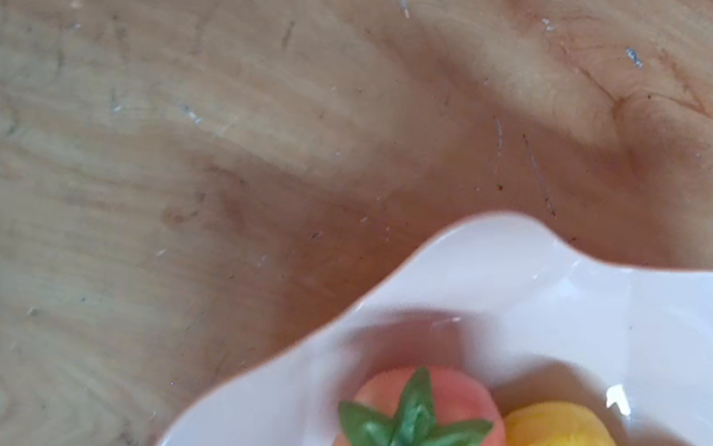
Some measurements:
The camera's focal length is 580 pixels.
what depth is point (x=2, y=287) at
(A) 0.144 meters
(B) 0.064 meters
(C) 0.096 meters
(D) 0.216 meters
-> (D) 0.216 meters
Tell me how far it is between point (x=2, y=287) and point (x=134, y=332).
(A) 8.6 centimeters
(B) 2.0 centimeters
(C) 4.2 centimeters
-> (C) 4.2 centimeters
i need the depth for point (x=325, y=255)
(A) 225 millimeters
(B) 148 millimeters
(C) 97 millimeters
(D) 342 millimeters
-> (A) 225 millimeters
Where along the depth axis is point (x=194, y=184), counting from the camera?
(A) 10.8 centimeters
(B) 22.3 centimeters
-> (B) 22.3 centimeters
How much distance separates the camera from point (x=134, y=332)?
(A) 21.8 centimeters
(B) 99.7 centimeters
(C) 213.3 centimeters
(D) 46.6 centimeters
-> (A) 21.8 centimeters
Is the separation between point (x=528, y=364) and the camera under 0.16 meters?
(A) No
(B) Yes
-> (A) No
